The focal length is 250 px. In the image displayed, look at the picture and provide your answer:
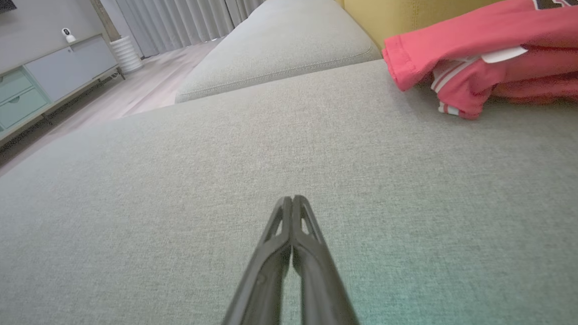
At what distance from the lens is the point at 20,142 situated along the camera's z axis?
77.39 inches

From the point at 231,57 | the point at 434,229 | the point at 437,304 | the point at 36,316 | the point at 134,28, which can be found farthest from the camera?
the point at 134,28

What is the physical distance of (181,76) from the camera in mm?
2314

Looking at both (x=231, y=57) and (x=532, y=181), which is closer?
(x=532, y=181)

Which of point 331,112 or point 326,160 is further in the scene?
point 331,112

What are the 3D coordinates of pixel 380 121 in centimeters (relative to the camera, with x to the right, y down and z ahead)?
(8.7, -3.9, 23.7)

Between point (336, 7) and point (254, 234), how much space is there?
3.883 feet

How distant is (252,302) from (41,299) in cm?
23.5

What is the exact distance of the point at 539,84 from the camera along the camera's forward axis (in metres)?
0.190

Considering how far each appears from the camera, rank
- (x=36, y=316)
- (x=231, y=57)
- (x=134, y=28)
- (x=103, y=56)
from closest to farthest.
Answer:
(x=36, y=316) → (x=231, y=57) → (x=103, y=56) → (x=134, y=28)

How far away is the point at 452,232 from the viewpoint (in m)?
0.143

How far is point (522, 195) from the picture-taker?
5.86 inches

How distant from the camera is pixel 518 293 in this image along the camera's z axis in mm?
113

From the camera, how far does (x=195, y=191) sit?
22.0cm

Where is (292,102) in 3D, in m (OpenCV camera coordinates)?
(0.005, -0.074, 0.311)

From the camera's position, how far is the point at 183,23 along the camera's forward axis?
3.587m

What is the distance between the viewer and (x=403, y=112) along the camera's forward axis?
0.241 meters

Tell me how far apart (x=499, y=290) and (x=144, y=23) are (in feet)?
15.068

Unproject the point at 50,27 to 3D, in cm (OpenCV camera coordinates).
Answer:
(-235.2, -133.6, 240.7)

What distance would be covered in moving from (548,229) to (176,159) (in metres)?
0.309

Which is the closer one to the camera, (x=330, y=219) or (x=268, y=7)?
(x=330, y=219)

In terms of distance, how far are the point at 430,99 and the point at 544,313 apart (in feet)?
0.650

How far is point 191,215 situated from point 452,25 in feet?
1.013
